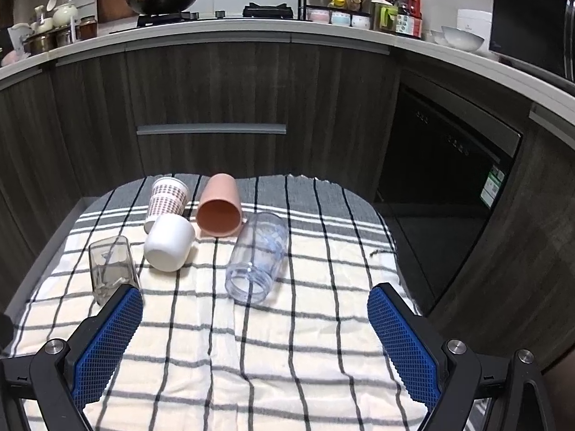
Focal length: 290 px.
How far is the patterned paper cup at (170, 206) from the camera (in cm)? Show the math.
Physical size ≈ 6.1 cm
Edges: (149, 203), (184, 209)
Size in pixels = √((184 − 149)² + (209 − 203)²) = 36 px
Depth = focal length × physical size / size in pixels = 290 × 6.1 / 36 = 49.1 cm
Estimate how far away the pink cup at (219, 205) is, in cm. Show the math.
Physical size ≈ 11.4 cm
Edges: (219, 173), (219, 237)
Size in pixels = 237 − 173 = 64 px
Depth = focal length × physical size / size in pixels = 290 × 11.4 / 64 = 51.7 cm
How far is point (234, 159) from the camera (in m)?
1.112
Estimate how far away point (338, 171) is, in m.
1.126
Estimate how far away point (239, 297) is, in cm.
36.0
